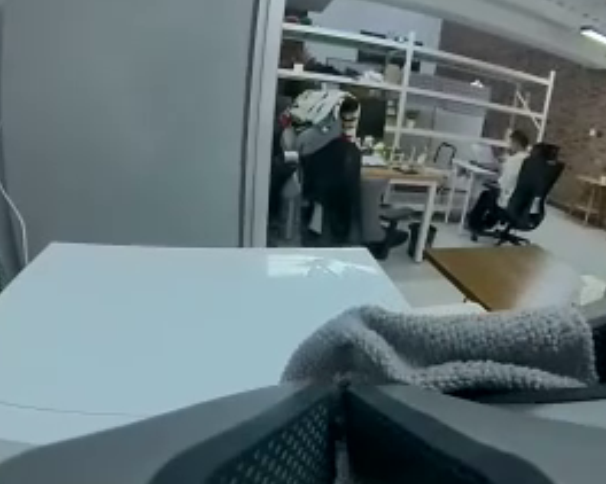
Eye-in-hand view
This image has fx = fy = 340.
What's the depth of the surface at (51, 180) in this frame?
~63.3 cm
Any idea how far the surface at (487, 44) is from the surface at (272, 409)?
~432.6 cm
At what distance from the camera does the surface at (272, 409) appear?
~8.7 cm
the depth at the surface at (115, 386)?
~27.9 cm
